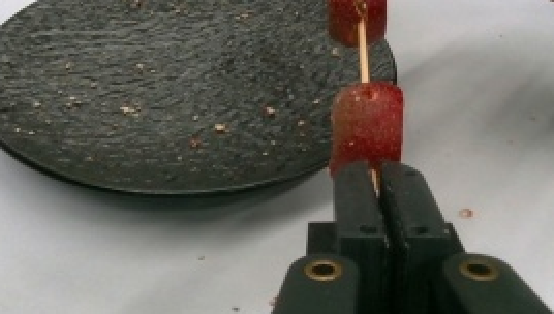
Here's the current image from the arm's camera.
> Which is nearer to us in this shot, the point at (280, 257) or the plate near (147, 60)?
The point at (280, 257) is the nearer one.
